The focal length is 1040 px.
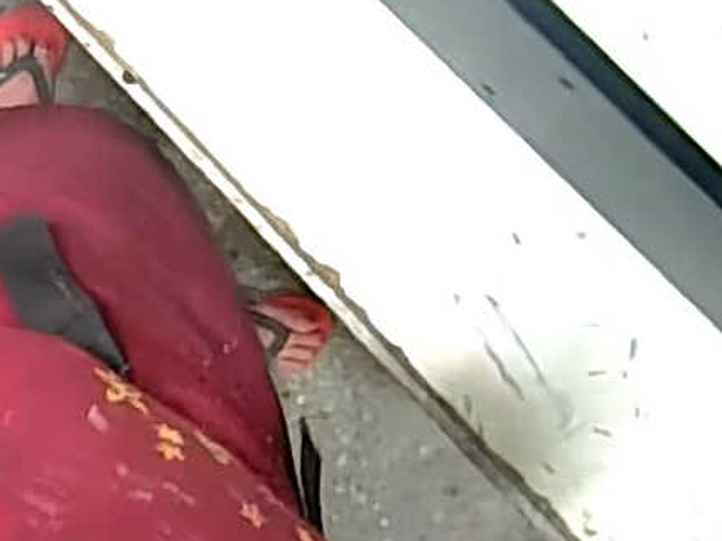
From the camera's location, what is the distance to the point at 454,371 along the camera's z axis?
504mm

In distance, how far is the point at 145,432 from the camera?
31.2 cm

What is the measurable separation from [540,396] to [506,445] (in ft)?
0.090

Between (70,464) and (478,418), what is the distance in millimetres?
269

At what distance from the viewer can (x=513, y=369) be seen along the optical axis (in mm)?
508

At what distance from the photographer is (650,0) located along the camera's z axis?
482 mm

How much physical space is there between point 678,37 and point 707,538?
23.1cm

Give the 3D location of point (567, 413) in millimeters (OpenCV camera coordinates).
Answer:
(87, 62, 516)

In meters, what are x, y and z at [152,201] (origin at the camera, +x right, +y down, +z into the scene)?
(-0.130, -0.042, 0.636)

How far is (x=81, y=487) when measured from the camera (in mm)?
264

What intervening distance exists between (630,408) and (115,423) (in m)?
0.285

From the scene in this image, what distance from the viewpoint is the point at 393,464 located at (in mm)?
1494

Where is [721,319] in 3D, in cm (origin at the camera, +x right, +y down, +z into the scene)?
(15.5, 1.9, 52.5)

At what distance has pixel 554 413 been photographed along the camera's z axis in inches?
20.26

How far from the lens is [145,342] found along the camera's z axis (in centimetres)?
46.9

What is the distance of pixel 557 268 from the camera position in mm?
495

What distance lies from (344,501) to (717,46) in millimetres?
1119
